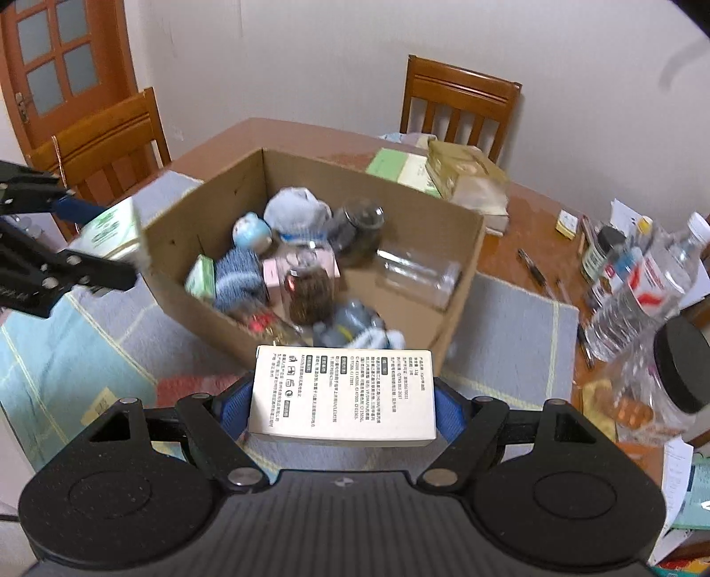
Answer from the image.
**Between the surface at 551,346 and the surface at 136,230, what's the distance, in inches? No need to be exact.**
16 in

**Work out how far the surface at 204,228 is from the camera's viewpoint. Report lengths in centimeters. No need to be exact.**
35 cm

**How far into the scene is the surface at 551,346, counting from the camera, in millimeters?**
328 mm

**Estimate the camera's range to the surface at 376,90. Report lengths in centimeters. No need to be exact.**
104 cm

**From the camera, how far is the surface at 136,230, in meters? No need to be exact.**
0.17 m

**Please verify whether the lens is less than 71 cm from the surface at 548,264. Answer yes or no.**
Yes

